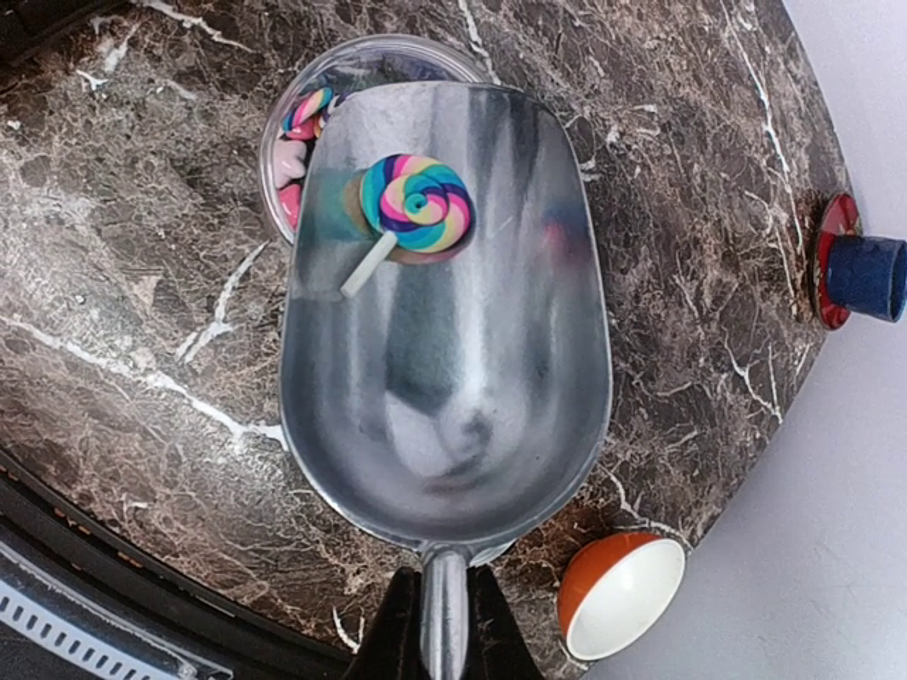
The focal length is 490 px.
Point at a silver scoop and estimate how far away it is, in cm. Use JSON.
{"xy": [445, 393], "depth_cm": 10.9}
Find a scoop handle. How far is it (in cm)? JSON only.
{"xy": [445, 598], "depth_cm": 7.6}
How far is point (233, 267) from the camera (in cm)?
21.6
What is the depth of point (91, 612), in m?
0.213
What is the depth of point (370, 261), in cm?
10.8
